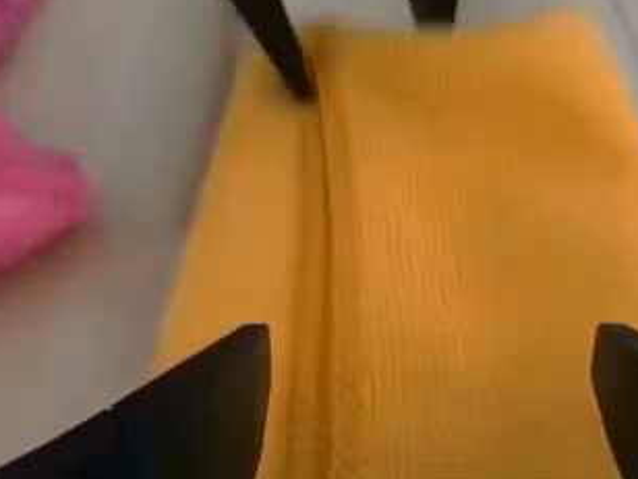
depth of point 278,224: 6.2in
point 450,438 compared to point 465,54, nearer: Point 450,438
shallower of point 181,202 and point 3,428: Point 3,428
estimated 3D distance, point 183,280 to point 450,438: 2.7in
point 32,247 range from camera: 6.4in
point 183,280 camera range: 6.1in
